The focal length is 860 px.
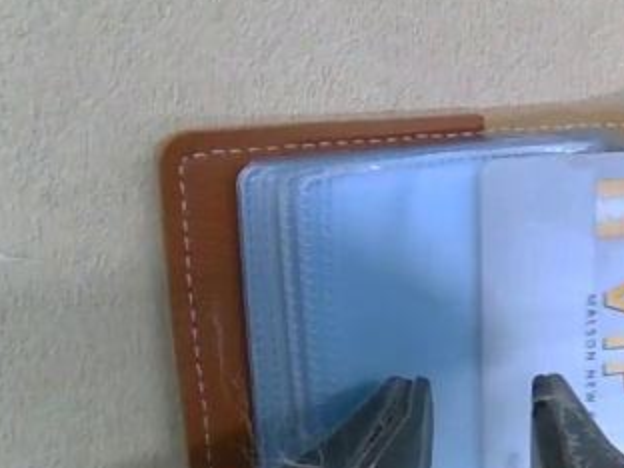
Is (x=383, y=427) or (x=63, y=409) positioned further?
(x=63, y=409)

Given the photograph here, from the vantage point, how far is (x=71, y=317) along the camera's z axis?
0.143 meters

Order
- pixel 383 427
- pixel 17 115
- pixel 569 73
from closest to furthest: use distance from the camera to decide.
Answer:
1. pixel 383 427
2. pixel 17 115
3. pixel 569 73

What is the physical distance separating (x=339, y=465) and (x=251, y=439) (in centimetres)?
5.8

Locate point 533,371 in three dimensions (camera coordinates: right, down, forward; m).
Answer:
(0.041, 0.026, 0.158)

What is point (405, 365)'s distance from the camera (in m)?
0.154

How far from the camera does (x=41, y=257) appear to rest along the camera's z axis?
0.140m

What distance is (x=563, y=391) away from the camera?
0.125 meters

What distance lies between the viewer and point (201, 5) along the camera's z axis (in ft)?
0.455

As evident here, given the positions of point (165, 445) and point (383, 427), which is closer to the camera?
point (383, 427)

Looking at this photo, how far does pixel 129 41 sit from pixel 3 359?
0.166 ft

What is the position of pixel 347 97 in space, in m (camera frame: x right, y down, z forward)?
(0.006, -0.023, 0.149)

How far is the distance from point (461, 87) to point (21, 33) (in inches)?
2.76

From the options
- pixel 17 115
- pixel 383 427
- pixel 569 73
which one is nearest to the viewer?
pixel 383 427

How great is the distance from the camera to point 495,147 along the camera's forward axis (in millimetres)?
152

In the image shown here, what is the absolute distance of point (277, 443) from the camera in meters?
0.154

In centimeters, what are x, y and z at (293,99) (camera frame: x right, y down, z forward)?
(-0.2, -2.2, 14.6)

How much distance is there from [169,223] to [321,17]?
1.62 inches

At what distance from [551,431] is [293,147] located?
0.216ft

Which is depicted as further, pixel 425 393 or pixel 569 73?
pixel 569 73

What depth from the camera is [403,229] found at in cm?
14.9

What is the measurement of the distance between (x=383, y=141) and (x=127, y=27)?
0.044 meters

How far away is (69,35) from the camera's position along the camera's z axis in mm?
134
